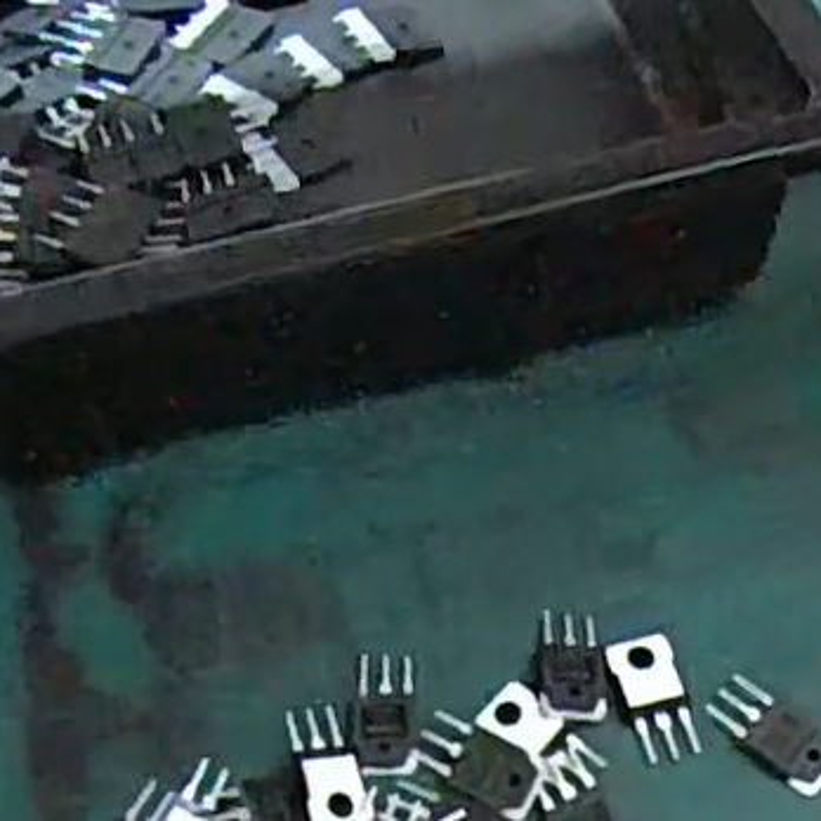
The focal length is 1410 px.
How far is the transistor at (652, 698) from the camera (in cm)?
34.0
